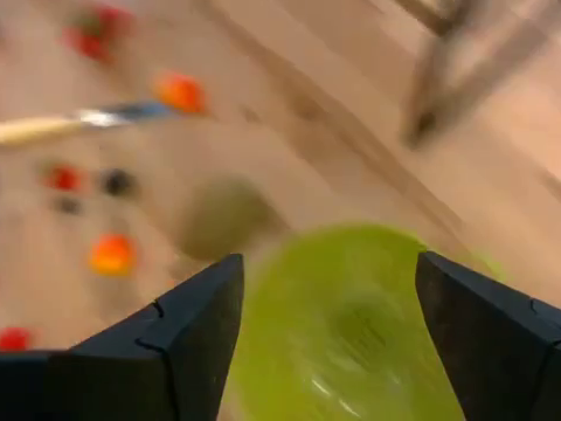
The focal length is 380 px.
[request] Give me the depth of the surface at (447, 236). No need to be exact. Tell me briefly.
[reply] Roughly 285 mm.
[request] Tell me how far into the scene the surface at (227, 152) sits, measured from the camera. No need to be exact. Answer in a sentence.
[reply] The depth is 335 mm.
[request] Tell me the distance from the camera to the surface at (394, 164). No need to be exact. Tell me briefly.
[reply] Looks like 304 mm.
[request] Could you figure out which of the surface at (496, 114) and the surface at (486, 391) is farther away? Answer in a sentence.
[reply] The surface at (496, 114) is farther.
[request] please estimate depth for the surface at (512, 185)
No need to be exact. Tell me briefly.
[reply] Roughly 283 mm.
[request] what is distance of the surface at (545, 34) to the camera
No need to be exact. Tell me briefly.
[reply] Maybe 300 mm.
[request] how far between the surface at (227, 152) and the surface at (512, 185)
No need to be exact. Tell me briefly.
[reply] Close to 233 mm.
